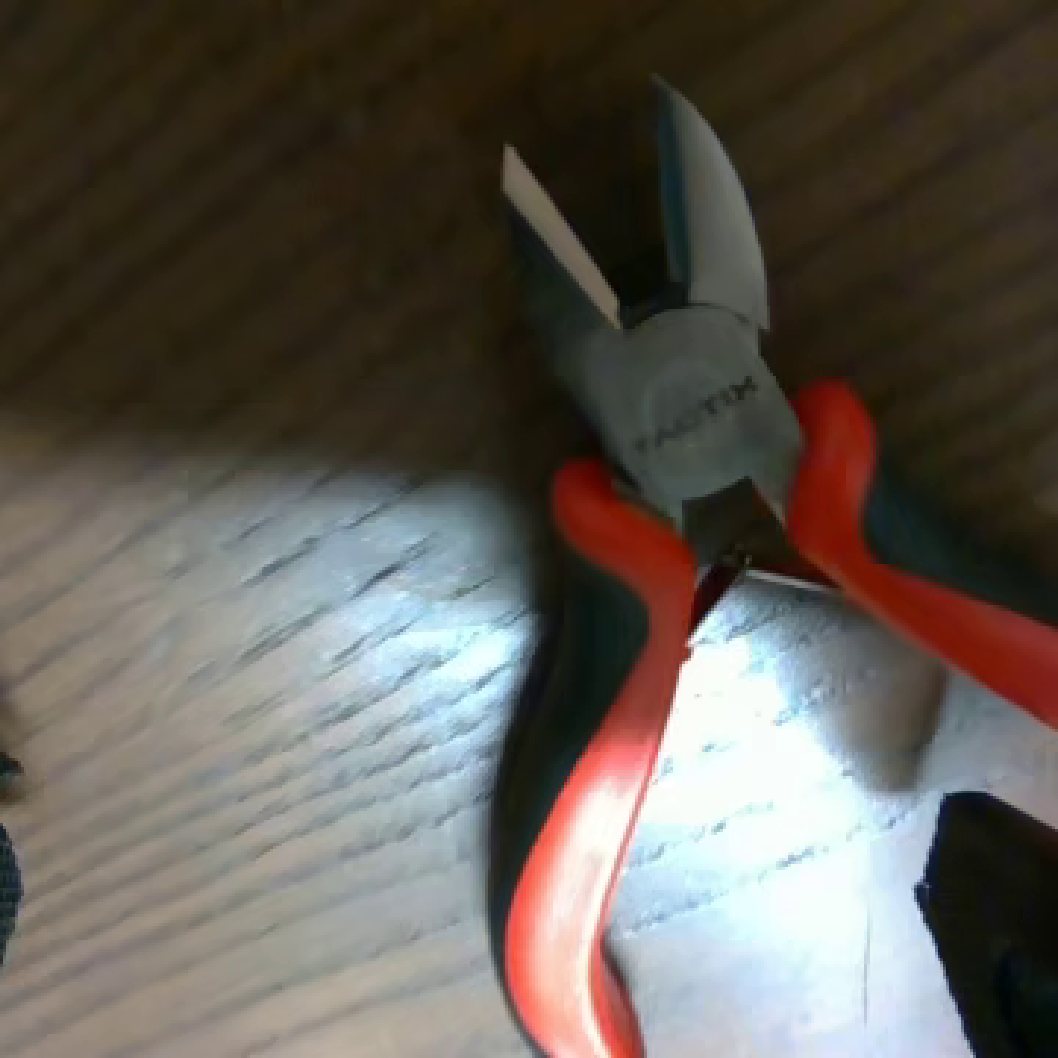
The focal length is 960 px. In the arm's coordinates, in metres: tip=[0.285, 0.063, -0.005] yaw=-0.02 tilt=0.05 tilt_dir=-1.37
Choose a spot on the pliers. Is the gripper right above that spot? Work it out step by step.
Pliers: at (700, 427)
Spot straight below the gripper: (459, 801)
Gap right in the picture ≈ 0.018 m
Gap up in the picture ≈ 0.047 m
Picture right, in the arm's axes = (cos(yaw), sin(yaw)) = (cos(-0.02), sin(-0.02)) = (1.000, -0.020)
Picture up, in the arm's axes = (-sin(yaw), cos(yaw)) = (0.020, 1.000)
Move = gap right × picture right + gap up × picture up = 0.018 × (1.000, -0.020) + 0.047 × (0.020, 1.000) = (0.019, 0.047) m
Goal = tip + move = (0.285, 0.063) + (0.019, 0.047) = (0.304, 0.110) m
Length of the move = √(0.019² + 0.047²) = 0.051 m
Lined up (within 0.02 m)? 0.051 ≥ 0.02, so no
